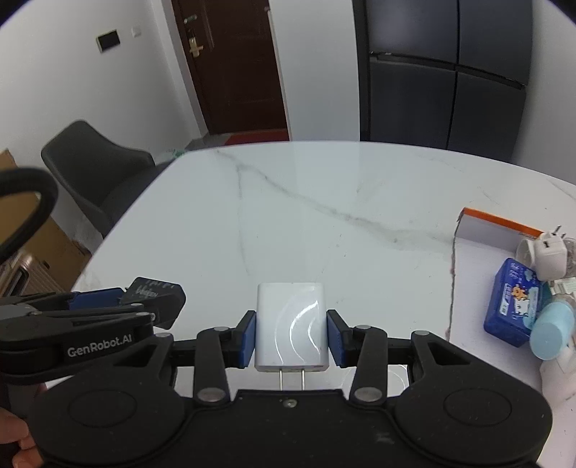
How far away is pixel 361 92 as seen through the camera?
1.031 metres

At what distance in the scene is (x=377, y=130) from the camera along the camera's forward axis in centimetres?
115.1

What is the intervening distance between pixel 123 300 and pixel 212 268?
163 millimetres

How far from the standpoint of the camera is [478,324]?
227 millimetres

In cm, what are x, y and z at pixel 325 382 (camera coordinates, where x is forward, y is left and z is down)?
(22.0, -3.2, 11.5)

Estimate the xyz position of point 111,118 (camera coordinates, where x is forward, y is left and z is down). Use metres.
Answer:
(1.294, 1.148, -0.873)

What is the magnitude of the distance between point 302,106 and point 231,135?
4.425ft

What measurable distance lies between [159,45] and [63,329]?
240.5cm

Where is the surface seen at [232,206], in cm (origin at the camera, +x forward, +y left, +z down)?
(40.9, 8.9, -7.4)

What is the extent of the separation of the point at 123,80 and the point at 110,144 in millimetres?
727

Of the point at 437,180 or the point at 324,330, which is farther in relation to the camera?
the point at 437,180

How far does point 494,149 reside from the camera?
3.292ft

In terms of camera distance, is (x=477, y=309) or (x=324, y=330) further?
(x=477, y=309)

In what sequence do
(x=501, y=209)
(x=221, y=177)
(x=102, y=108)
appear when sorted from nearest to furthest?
(x=501, y=209) < (x=221, y=177) < (x=102, y=108)

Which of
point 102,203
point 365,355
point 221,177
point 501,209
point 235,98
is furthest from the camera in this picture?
point 235,98

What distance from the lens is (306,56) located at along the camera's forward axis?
0.923 metres

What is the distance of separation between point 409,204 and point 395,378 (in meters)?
0.252

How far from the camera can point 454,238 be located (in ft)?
0.995

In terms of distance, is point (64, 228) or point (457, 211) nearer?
point (457, 211)

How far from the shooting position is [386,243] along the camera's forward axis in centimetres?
31.9

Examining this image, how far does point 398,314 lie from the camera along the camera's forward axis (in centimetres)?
25.6

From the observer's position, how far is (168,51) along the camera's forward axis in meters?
1.560

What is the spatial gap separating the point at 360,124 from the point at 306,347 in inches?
50.43
